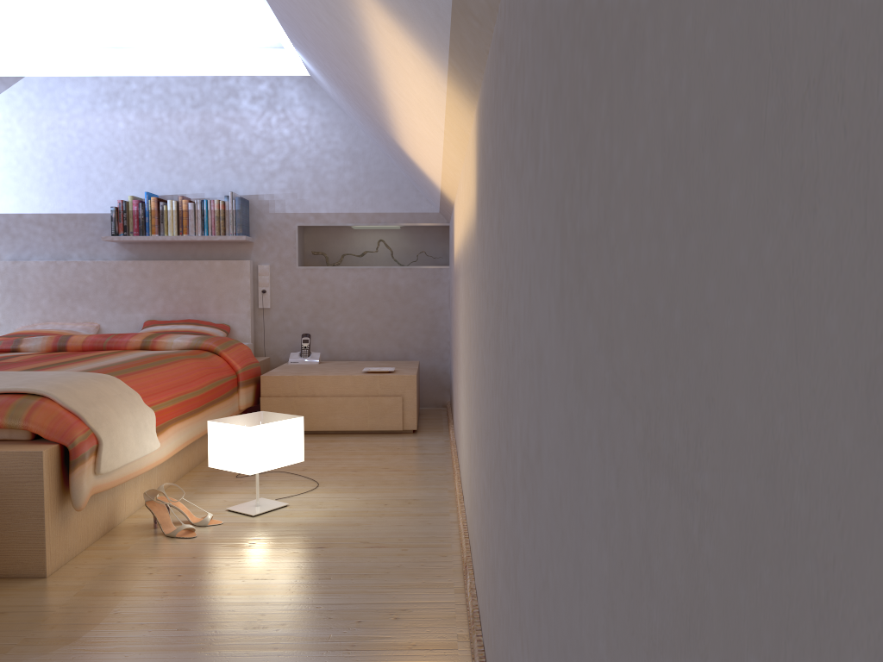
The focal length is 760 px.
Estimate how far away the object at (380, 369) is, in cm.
437.7
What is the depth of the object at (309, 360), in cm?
492.2
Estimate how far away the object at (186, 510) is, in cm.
263.0
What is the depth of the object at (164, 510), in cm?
253.2
